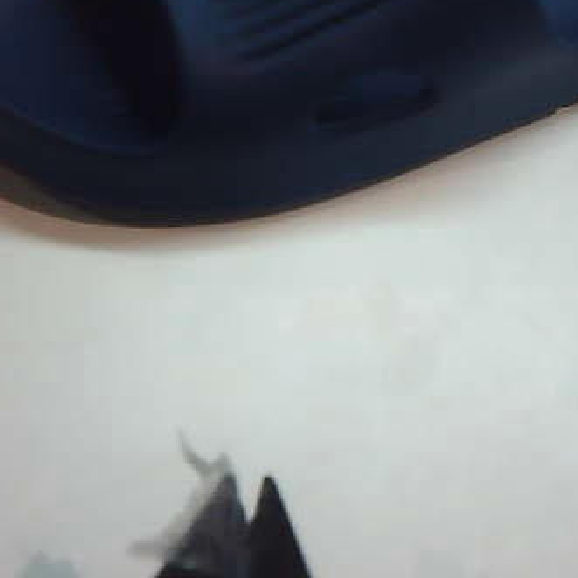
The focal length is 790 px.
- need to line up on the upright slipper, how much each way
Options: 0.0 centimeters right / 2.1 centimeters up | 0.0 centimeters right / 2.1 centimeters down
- 0.0 centimeters right / 2.1 centimeters up
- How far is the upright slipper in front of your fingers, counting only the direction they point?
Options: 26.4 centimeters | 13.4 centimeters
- 13.4 centimeters
